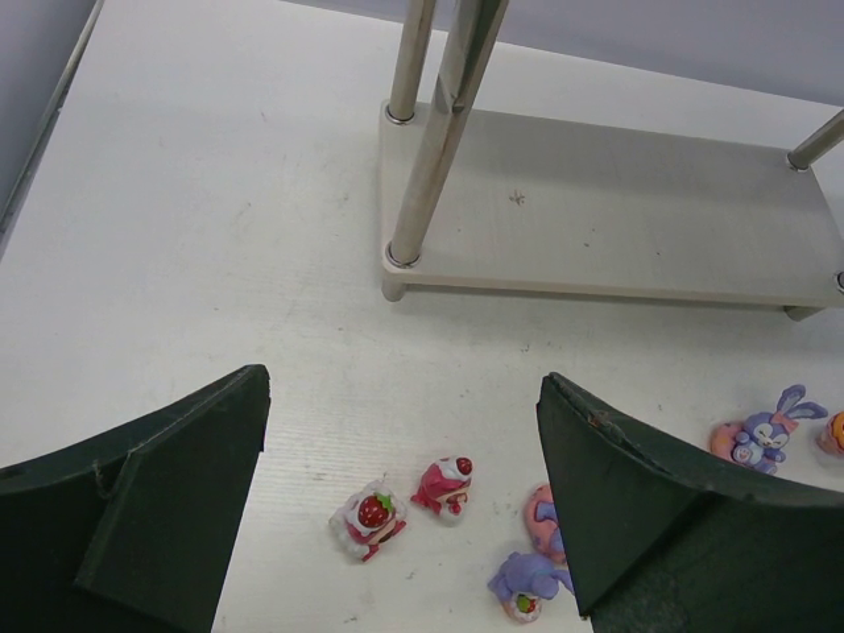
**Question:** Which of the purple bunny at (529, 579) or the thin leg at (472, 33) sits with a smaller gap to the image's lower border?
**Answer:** The purple bunny.

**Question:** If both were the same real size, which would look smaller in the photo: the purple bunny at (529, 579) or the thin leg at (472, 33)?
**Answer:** The purple bunny.

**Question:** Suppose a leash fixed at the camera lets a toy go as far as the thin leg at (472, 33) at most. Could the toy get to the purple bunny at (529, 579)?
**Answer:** No.

